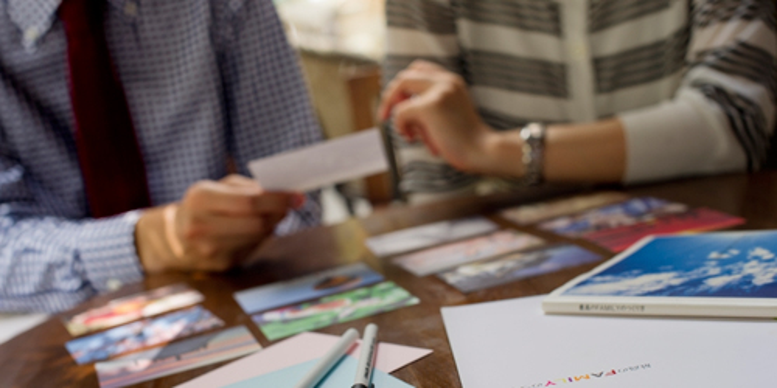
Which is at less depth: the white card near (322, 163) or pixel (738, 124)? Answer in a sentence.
Checking the white card near (322, 163) against pixel (738, 124), the one with less depth is the white card near (322, 163).
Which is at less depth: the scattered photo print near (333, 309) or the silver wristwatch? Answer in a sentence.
Checking the scattered photo print near (333, 309) against the silver wristwatch, the one with less depth is the scattered photo print.
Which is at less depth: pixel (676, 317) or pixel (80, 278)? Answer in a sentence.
Checking pixel (676, 317) against pixel (80, 278), the one with less depth is pixel (676, 317).
